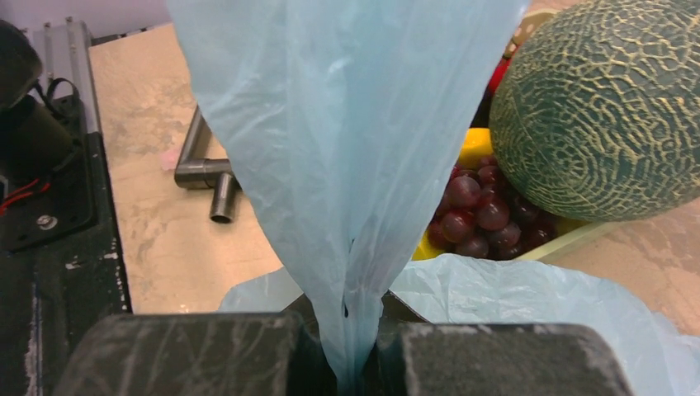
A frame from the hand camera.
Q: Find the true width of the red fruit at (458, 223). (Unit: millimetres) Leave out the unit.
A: 21
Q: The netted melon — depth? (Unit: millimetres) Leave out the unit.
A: 151
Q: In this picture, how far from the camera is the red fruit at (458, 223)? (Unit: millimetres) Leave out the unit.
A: 219
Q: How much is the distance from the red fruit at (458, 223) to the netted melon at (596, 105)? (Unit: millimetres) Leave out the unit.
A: 96
